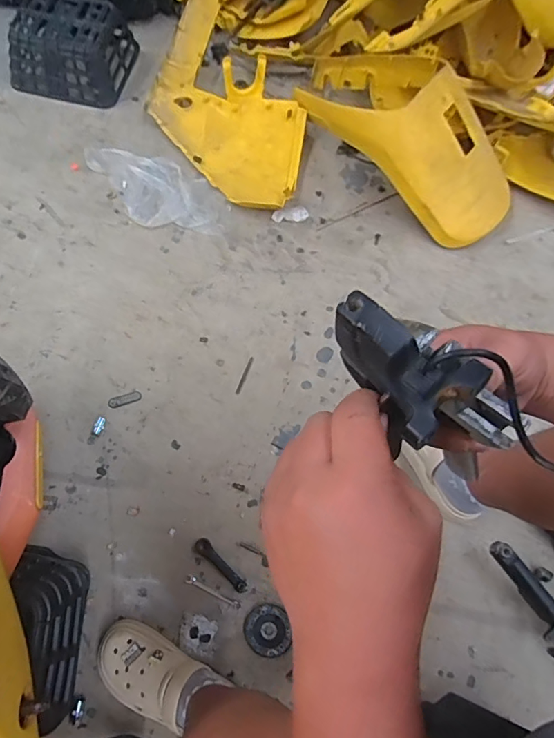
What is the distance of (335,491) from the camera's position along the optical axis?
7.81 inches

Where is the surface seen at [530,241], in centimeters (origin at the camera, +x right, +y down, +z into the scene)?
(58.5, -27.1, 122.8)

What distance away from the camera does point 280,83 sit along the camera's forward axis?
54.85 inches

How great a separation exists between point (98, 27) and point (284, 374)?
1079mm

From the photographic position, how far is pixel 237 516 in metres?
0.805

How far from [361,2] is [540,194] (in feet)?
2.162

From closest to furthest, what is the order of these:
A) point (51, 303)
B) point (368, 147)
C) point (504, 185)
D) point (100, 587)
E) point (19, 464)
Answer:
point (19, 464), point (100, 587), point (51, 303), point (368, 147), point (504, 185)

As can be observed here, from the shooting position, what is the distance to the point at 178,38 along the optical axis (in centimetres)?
140.4

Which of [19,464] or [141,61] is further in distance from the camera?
[141,61]

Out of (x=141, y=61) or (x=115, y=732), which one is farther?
(x=141, y=61)

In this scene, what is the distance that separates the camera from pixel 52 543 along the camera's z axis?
0.730 m

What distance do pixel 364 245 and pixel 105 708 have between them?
113.1 cm

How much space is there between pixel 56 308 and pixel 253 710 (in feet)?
3.019

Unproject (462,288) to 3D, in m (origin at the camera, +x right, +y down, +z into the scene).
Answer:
(0.413, -0.159, 1.146)

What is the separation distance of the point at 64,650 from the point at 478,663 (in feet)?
2.315

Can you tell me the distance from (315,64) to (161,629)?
145.3cm

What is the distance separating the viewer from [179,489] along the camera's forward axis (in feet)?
2.691

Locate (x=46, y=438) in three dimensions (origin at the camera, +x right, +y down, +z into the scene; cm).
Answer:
(-48.3, 15.2, 83.4)

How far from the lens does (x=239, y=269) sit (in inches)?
43.32

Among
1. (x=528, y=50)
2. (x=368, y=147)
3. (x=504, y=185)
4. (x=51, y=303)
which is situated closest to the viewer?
(x=51, y=303)

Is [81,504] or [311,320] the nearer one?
[81,504]

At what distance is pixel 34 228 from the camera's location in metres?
1.078

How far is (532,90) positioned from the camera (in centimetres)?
140.1
